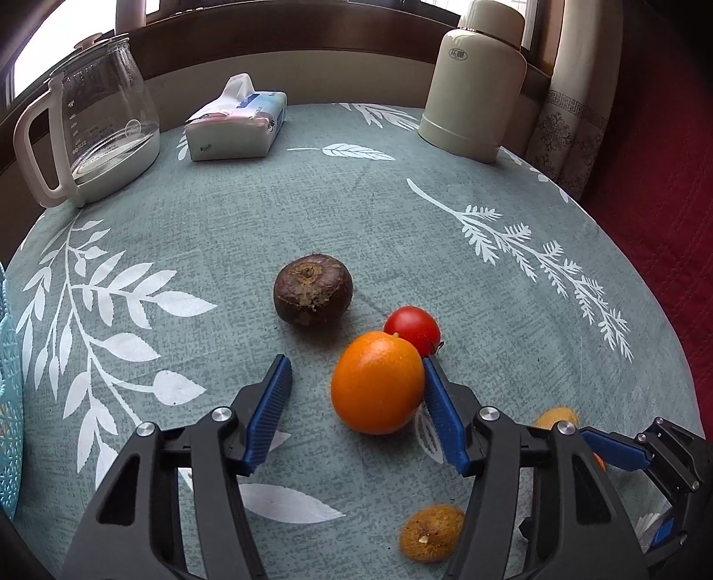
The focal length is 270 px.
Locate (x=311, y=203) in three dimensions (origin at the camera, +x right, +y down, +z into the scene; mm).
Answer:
(-32, -67, 197)

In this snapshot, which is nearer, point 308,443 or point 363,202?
point 308,443

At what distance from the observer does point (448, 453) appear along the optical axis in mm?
73

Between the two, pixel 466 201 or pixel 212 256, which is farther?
pixel 466 201

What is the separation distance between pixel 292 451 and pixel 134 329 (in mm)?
112

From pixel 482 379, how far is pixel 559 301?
108 mm

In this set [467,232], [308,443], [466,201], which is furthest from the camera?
[466,201]

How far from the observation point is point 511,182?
11.25 inches

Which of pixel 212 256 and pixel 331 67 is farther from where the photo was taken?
pixel 331 67

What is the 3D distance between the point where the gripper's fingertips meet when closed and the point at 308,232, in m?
0.10

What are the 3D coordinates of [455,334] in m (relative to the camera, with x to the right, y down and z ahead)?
(0.057, 0.023, 0.145)

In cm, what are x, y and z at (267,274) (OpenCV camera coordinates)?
(-5.1, -1.1, 15.6)

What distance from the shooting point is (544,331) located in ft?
0.50

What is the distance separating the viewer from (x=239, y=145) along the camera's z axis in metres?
0.23

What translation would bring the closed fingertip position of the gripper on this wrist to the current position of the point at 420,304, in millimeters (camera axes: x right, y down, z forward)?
(38, -28, 25)

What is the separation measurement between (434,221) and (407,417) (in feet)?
0.51

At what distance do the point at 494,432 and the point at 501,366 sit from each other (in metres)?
0.08

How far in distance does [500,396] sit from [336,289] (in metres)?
0.10

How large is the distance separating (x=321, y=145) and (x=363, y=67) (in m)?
0.33

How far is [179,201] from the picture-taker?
0.19m

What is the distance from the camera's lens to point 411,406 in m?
0.09

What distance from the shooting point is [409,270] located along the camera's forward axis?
0.17m

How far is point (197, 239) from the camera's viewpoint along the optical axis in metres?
0.16

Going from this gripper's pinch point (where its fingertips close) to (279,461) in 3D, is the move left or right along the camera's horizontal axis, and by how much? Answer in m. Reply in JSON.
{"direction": "left", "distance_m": 0.031}

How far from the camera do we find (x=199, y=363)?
0.12 metres

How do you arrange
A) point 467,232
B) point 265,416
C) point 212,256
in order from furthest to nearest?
point 467,232 > point 212,256 > point 265,416

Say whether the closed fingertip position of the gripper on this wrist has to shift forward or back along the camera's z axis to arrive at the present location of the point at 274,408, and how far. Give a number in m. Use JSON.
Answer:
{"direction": "back", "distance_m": 0.037}
